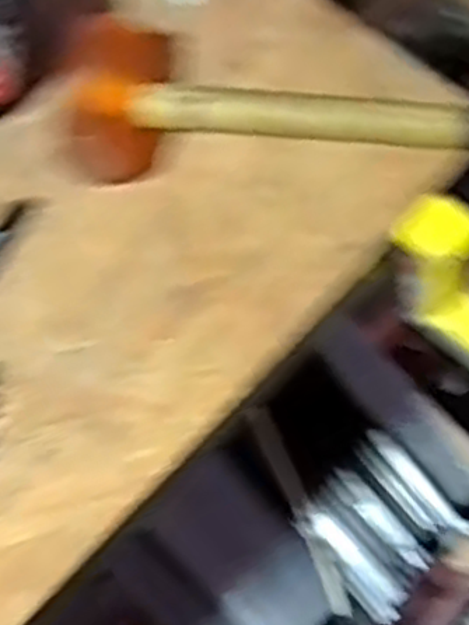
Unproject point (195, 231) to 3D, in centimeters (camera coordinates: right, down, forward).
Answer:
(-2.7, -5.5, 70.5)

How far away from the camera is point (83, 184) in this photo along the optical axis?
72.5 centimetres

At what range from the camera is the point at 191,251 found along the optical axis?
0.70 meters

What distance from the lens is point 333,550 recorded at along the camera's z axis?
0.99 metres

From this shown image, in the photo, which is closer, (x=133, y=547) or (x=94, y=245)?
(x=94, y=245)

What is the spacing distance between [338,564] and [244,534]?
4.13 inches

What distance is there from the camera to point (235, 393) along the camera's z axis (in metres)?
0.65

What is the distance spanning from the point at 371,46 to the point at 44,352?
1.114 feet

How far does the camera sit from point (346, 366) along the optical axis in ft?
3.50

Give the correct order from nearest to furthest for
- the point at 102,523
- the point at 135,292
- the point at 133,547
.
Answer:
the point at 102,523, the point at 135,292, the point at 133,547

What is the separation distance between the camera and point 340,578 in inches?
38.67

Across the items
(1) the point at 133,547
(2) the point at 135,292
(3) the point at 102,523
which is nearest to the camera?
(3) the point at 102,523

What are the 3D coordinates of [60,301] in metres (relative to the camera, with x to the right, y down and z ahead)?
(-0.119, -0.005, 0.687)

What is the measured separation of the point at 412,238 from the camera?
700mm

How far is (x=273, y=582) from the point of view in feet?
3.21

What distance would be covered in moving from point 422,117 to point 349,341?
412mm

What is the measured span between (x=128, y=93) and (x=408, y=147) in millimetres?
200

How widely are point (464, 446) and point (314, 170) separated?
47.6cm

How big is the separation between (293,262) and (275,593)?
1.425 feet

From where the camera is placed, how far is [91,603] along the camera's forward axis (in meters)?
1.19

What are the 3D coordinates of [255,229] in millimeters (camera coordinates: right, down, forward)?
(16, -57, 702)

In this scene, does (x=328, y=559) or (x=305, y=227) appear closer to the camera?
(x=305, y=227)

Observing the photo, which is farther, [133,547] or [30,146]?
[133,547]
